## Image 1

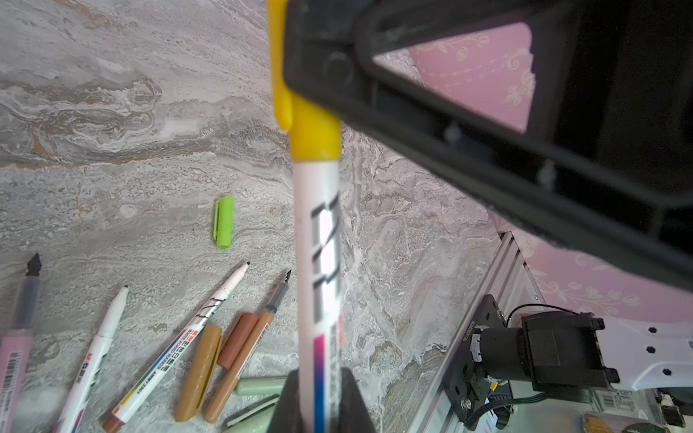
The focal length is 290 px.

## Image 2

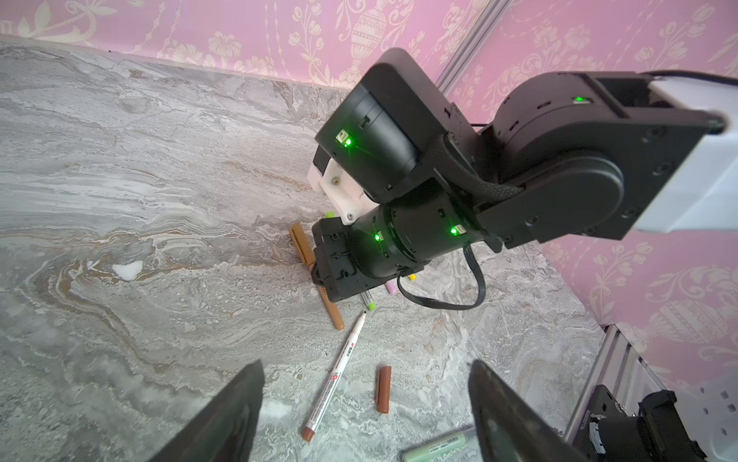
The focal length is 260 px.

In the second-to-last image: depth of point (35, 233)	16.6 cm
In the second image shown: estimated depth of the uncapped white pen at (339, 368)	27.0 cm
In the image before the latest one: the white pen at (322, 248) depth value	6.2 cm
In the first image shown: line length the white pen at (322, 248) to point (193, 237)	20.5 cm
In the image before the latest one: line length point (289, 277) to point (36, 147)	20.2 cm
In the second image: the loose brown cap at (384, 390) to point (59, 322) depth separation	7.5 cm
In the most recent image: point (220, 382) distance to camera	22.8 cm
